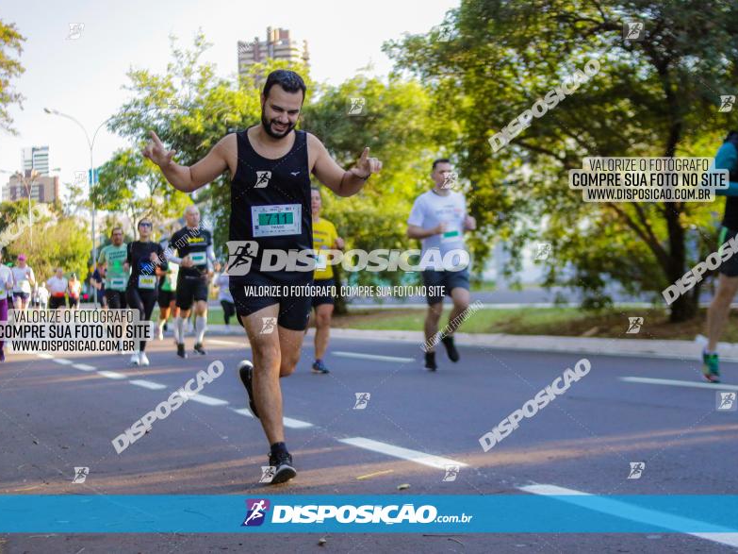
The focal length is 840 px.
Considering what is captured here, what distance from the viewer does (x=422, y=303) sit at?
27202mm

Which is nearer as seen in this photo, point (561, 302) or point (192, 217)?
point (192, 217)

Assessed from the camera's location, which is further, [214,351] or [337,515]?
[214,351]

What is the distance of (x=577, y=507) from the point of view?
378 centimetres

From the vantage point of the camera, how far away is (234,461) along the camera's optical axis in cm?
497

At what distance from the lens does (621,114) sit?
12.9m

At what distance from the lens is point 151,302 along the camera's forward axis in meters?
12.1

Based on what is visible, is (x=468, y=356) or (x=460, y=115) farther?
(x=460, y=115)

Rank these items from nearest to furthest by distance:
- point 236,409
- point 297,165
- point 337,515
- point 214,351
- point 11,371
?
1. point 337,515
2. point 297,165
3. point 236,409
4. point 11,371
5. point 214,351

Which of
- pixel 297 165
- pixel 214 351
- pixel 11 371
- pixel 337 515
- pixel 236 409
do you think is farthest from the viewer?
pixel 214 351

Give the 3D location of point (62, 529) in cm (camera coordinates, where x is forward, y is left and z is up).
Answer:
(364, 134, -110)

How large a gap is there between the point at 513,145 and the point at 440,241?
5.62 m

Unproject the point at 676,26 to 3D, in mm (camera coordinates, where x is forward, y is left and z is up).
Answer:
(11228, -4097, 3331)

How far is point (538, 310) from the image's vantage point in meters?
17.5

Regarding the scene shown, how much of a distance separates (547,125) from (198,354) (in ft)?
21.4

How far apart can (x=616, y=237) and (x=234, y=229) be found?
10.6 m

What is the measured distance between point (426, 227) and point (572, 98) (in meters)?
5.19

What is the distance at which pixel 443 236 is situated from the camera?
29.8 ft

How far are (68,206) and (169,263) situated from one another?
6.42 m

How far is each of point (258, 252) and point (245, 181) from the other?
0.39 meters

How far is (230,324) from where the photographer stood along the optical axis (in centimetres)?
2435

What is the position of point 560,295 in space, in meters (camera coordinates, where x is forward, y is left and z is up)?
(14.76, -3.36, -0.33)

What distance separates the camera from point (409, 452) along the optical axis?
16.6ft
